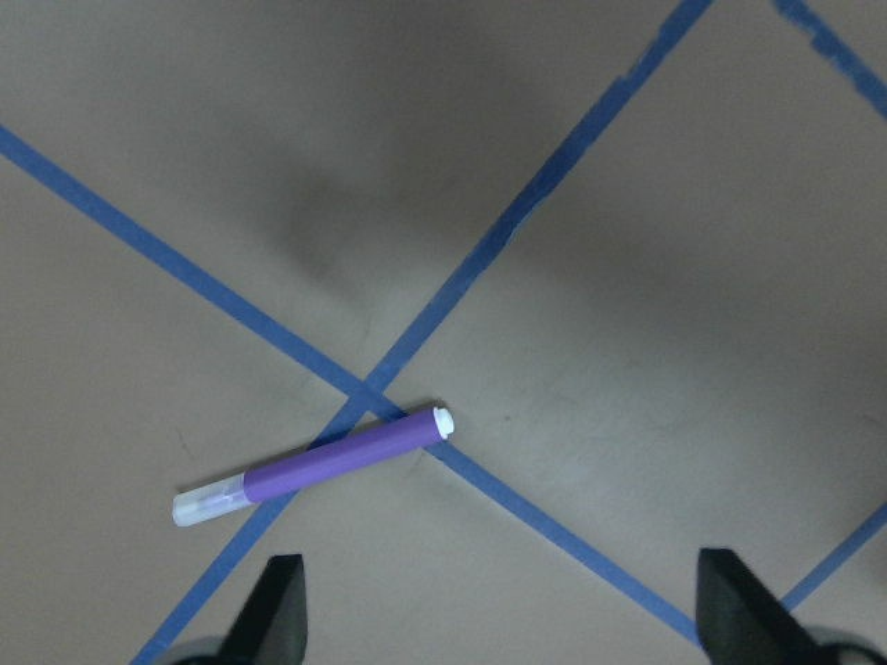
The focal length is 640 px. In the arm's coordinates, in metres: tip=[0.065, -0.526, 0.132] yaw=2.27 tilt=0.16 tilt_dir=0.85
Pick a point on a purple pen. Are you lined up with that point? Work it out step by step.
Purple pen: pixel (426, 428)
Going straight down, the gripper lands at: (468, 387)
Error right in the picture ≈ -0.019 m
Error up in the picture ≈ -0.015 m
Picture right, in the arm's axes = (cos(yaw), sin(yaw)) = (cos(2.27), sin(2.27)) = (-0.644, 0.765)
Picture up, in the arm's axes = (-sin(yaw), cos(yaw)) = (-0.765, -0.644)
Move = error right × picture right + error up × picture up = -0.019 × (-0.644, 0.765) + (-0.015) × (-0.765, -0.644) = (0.024, -0.005) m
Target = tip + move = (0.065, -0.526) + (0.024, -0.005) = (0.089, -0.531) m
Distance to move = √(0.024² + (-0.005)²) = 0.025 m
Lined up (within 0.02 m)? 0.025 ≥ 0.02, so no
